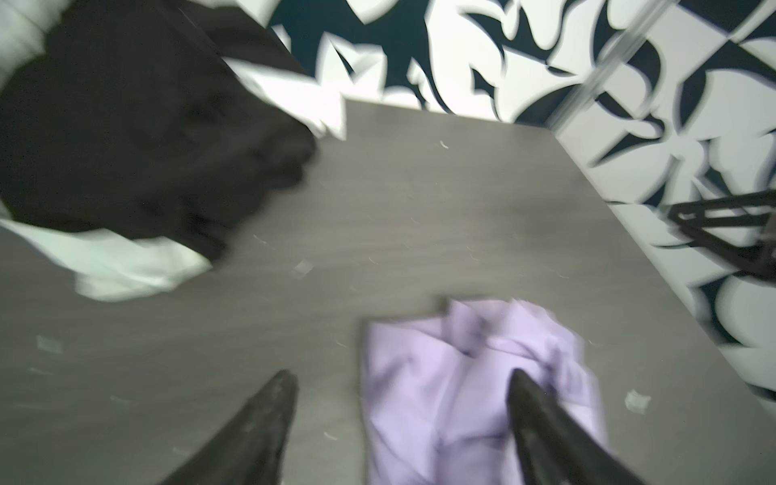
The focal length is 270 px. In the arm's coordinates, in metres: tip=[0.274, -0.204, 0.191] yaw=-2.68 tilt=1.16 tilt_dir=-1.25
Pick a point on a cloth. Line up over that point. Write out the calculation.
Cloth: at (437, 366)
Going straight down, the gripper lands at: (326, 435)
Offset right in the image ≈ 0.089 m
Offset up in the image ≈ 0.047 m
Image right, in the arm's axes = (cos(yaw), sin(yaw)) = (cos(-2.68), sin(-2.68)) = (-0.895, -0.445)
Image up, in the arm's axes = (-sin(yaw), cos(yaw)) = (0.445, -0.895)
Move = offset right × image right + offset up × image up = 0.089 × (-0.895, -0.445) + 0.047 × (0.445, -0.895) = (-0.059, -0.082) m
Target = tip + move = (0.274, -0.204) + (-0.059, -0.082) = (0.215, -0.286) m
Distance to move = √((-0.059)² + (-0.082)²) = 0.101 m
Lined up before moving (within 0.02 m)? 0.101 ≥ 0.02, so no
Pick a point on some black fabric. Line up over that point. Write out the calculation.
Black fabric: at (144, 148)
Going straight down, the gripper lands at: (326, 435)
Offset right in the image ≈ -0.175 m
Offset up in the image ≈ 0.158 m
Image right, in the arm's axes = (cos(yaw), sin(yaw)) = (cos(-2.68), sin(-2.68)) = (-0.895, -0.445)
Image up, in the arm's axes = (-sin(yaw), cos(yaw)) = (0.445, -0.895)
Move = offset right × image right + offset up × image up = -0.175 × (-0.895, -0.445) + 0.158 × (0.445, -0.895) = (0.227, -0.064) m
Target = tip + move = (0.274, -0.204) + (0.227, -0.064) = (0.501, -0.268) m
Distance to move = √(0.227² + (-0.064)²) = 0.236 m
Lined up before moving (within 0.02 m)? 0.236 ≥ 0.02, so no
